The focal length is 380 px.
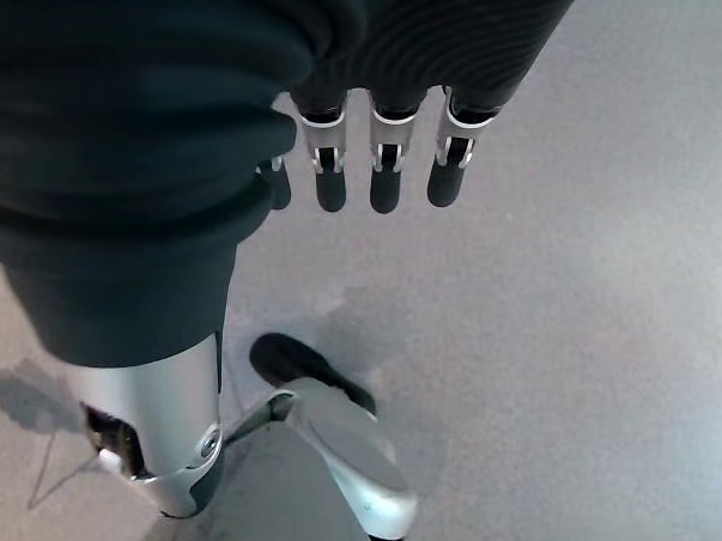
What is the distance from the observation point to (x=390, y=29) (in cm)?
7.9

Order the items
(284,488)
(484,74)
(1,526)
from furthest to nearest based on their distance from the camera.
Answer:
(1,526)
(284,488)
(484,74)

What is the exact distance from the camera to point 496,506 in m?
0.512

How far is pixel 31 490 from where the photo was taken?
488 mm

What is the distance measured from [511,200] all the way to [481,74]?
532 millimetres

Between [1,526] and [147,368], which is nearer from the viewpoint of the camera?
[147,368]

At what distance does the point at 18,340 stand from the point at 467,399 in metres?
0.637

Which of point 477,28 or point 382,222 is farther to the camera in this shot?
point 382,222

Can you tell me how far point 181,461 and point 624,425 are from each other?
2.048 ft

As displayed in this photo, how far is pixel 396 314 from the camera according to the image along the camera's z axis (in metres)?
0.548

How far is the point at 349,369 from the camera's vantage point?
0.533m

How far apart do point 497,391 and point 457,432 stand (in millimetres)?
80

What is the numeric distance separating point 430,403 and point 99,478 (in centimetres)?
46.6

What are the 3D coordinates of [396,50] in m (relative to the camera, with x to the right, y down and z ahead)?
(0.008, -0.048, 0.085)

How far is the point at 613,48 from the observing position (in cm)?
63.8

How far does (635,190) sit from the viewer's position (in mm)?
598

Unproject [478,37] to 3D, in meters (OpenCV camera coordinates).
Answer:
(0.024, -0.048, 0.081)

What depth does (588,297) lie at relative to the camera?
566 millimetres

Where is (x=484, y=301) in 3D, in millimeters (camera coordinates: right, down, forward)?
(179, 45, 558)

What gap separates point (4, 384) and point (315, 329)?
0.439m

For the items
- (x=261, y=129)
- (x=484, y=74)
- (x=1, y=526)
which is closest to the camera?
(x=261, y=129)

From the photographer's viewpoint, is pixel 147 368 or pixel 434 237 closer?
pixel 147 368

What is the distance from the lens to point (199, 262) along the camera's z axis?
74 millimetres
